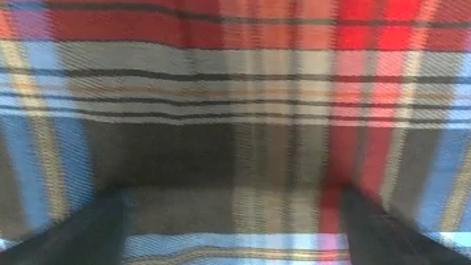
Prompt: How far from the tips of my gripper is the plaid cloth at (231, 17) (millimetres)? Roughly is fine.
Response: 56mm

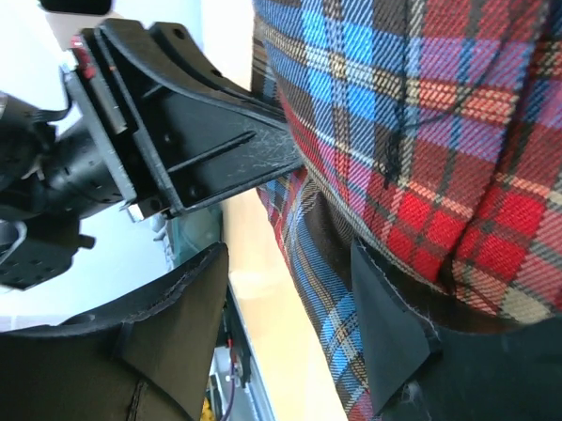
Prompt: How far from the tips of my gripper is the plaid cloth at (442, 101) (millimetres)? Roughly is fine.
Response: 89mm

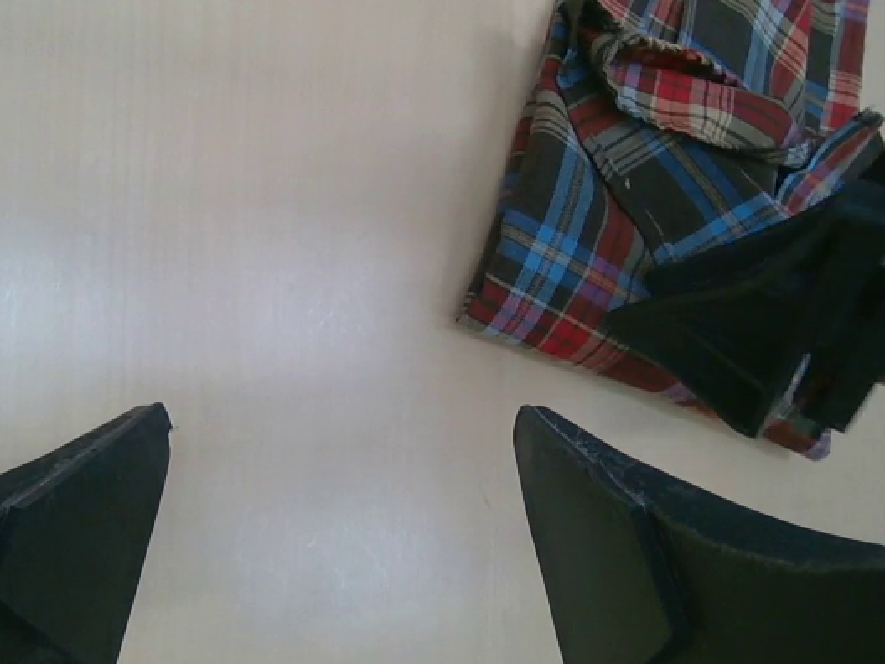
Prompt: How far from the tips of my gripper is the plaid cloth at (691, 116) (millimetres)? Roughly is fine.
Response: 275mm

